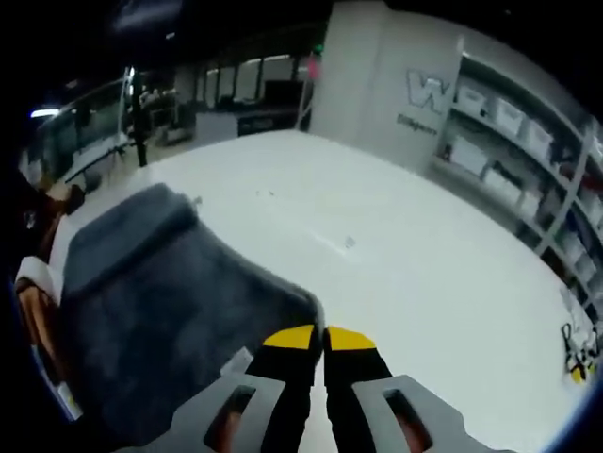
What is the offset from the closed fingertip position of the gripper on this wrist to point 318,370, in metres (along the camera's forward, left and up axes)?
(0.034, 0.007, -0.075)

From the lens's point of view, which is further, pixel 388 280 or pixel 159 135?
pixel 159 135

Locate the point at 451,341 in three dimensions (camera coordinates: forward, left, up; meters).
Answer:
(0.202, -0.193, -0.148)

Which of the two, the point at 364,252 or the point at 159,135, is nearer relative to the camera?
the point at 364,252

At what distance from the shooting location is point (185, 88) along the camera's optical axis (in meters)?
2.938

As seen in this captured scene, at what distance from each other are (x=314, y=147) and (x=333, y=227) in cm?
51.5

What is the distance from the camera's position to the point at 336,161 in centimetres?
64.7

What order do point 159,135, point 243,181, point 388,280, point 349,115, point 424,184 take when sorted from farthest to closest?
point 159,135
point 349,115
point 424,184
point 243,181
point 388,280

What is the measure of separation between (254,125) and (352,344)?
2.427m

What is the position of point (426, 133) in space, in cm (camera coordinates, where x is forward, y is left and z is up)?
(184.5, -130.9, 119.2)

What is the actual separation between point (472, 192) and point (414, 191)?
167.5cm

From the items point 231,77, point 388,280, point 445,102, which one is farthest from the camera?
point 231,77

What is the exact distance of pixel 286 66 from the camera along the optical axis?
8.931 ft

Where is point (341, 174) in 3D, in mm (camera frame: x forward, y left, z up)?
(566, -80, 181)

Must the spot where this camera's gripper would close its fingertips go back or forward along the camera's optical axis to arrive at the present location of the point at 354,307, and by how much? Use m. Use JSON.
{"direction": "forward", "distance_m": 0.110}

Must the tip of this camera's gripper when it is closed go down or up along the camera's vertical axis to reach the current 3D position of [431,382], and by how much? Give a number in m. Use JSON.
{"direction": "down", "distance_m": 0.119}

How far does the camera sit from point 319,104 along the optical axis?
2204mm

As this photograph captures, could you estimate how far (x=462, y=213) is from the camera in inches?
21.00

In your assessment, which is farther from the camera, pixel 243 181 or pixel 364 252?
pixel 243 181

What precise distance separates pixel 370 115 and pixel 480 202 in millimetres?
1621

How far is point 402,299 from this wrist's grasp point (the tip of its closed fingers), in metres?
0.174

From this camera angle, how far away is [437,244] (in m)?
0.370

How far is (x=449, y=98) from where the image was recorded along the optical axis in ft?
3.531

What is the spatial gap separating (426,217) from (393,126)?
2120mm

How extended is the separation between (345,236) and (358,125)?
2330mm

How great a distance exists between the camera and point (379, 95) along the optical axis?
1.858 meters

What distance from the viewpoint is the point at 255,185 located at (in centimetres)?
44.0
